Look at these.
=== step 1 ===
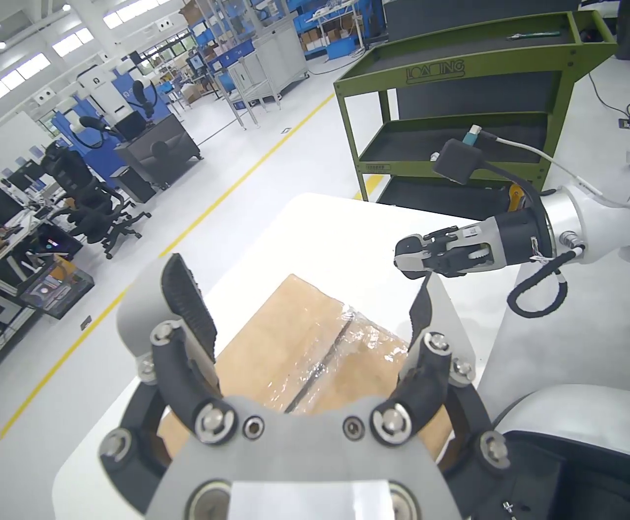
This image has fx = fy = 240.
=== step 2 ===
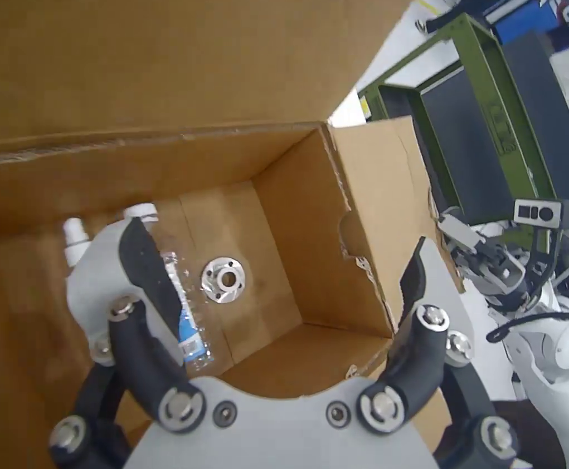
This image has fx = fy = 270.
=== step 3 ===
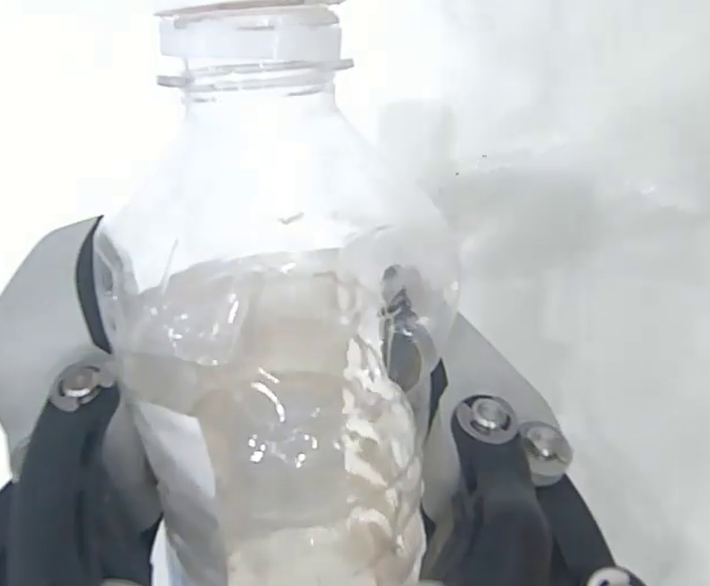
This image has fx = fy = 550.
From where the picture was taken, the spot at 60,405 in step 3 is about 84 mm away.
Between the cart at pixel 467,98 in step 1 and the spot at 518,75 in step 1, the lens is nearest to the spot at 518,75 in step 1.
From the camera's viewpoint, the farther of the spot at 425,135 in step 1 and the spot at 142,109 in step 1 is the spot at 142,109 in step 1.
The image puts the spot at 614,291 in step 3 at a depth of 234 mm.
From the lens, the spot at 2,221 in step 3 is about 248 mm away.
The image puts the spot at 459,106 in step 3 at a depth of 222 mm.
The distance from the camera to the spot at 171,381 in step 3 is 83 mm.
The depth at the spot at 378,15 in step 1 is 3774 mm.
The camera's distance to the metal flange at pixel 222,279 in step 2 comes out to 330 mm.
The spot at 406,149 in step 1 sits 1000 mm from the camera.
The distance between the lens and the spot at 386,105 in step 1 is 1083 mm.
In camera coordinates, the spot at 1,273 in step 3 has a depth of 254 mm.
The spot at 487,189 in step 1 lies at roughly 1116 mm from the camera.
